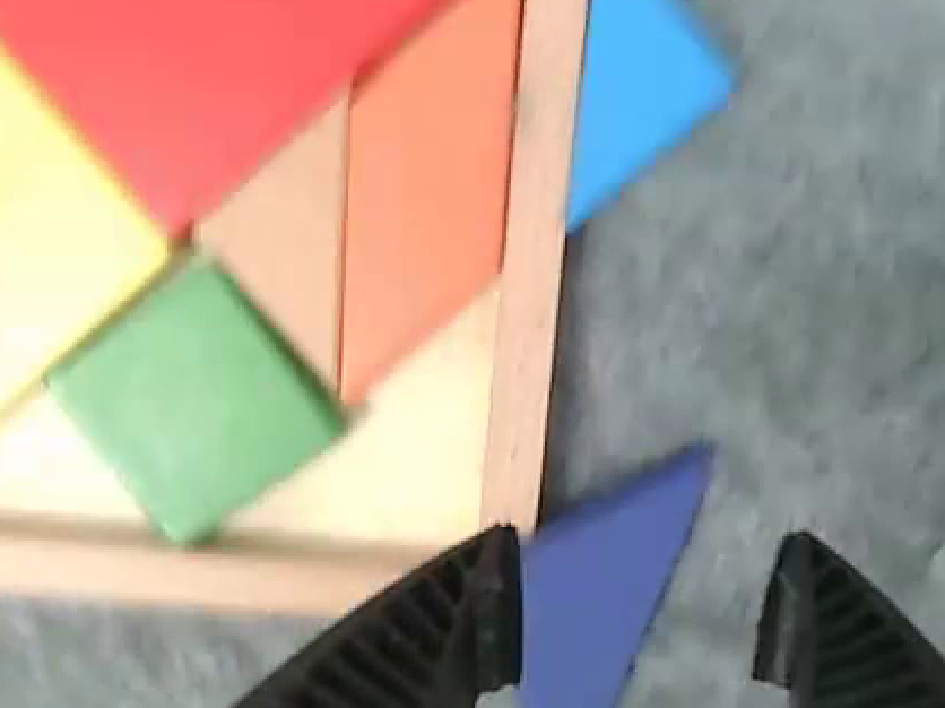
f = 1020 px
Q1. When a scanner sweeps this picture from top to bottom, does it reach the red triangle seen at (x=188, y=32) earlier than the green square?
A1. Yes

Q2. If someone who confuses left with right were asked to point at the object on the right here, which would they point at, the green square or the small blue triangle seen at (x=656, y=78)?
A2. The green square

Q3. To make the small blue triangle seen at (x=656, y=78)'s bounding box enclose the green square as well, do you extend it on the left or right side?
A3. Left

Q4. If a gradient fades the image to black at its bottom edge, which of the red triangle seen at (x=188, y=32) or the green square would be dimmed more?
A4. The green square

